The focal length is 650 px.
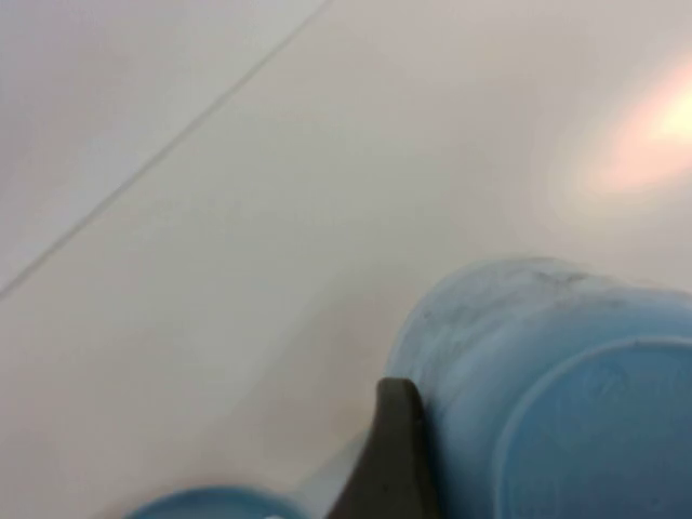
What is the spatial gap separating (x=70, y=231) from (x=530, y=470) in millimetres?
447

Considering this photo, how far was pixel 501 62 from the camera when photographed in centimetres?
61.7

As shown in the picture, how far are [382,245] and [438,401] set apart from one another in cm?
41.9

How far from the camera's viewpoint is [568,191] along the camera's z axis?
1.871 feet

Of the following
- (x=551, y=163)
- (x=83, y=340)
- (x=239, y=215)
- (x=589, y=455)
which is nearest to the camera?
(x=589, y=455)

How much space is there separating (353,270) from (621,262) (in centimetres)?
22.9

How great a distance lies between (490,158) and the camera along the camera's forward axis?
57.2 cm

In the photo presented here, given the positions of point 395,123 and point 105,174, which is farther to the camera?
point 395,123

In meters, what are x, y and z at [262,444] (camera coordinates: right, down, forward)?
(-0.054, 0.120, 0.443)

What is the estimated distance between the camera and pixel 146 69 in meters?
0.509

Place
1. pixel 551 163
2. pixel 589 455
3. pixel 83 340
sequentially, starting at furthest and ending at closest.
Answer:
pixel 551 163
pixel 83 340
pixel 589 455

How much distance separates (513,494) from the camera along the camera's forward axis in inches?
3.49

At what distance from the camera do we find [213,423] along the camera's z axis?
1.457 ft

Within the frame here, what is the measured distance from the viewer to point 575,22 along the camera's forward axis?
2.149 ft

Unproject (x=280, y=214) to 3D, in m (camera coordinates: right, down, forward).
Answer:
(-0.049, -0.043, 0.519)

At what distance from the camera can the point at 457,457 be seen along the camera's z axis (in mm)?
94

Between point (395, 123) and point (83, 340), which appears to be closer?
point (83, 340)

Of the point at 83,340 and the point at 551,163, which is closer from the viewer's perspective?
the point at 83,340

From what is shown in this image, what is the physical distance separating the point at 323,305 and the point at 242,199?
0.109 m

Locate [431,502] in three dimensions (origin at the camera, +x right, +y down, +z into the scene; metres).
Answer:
(0.010, 0.027, 0.075)

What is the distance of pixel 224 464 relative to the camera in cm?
43.3

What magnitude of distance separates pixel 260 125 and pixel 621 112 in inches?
13.29

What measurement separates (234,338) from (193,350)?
30 millimetres
